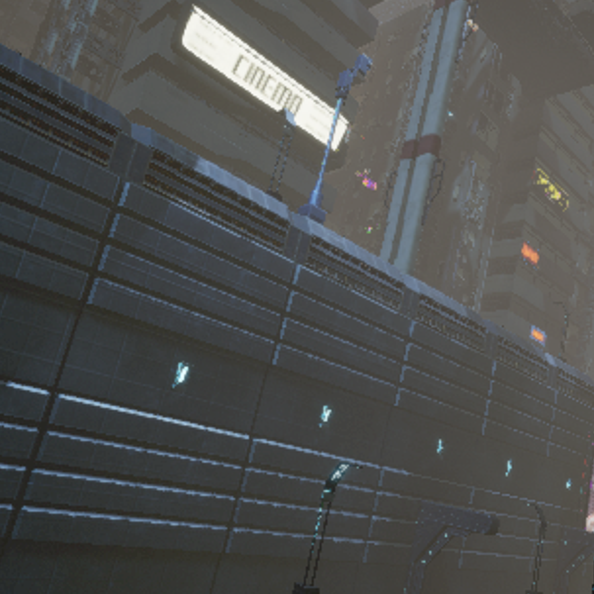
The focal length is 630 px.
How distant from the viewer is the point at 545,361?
1252 inches

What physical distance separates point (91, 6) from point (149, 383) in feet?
79.1

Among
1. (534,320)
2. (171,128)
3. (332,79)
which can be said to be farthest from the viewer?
(534,320)

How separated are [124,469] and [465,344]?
52.9 feet

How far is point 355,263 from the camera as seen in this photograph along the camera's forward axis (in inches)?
954

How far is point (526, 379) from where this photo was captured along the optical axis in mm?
29866

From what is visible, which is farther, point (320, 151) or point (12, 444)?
point (320, 151)

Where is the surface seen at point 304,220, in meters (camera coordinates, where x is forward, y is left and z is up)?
(23.38, -0.50, 2.68)

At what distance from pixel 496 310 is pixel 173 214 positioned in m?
33.1

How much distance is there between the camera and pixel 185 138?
33.2 m

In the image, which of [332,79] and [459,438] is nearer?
[459,438]

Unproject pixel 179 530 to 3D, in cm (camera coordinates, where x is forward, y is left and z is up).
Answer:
(1867, 324, -684)

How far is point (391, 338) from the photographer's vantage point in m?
24.3

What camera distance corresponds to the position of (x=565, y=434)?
105ft

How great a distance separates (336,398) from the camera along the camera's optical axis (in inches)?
895

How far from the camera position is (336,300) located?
22.7 metres

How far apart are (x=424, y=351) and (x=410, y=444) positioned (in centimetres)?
384

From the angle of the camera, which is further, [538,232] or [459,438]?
[538,232]

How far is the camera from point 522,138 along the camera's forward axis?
168ft

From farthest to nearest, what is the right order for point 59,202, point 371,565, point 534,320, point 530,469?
1. point 534,320
2. point 530,469
3. point 371,565
4. point 59,202

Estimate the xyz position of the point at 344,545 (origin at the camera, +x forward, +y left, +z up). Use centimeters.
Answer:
(2222, -180, -910)

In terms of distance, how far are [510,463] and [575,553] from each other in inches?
274

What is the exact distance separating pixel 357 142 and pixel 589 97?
21502 millimetres
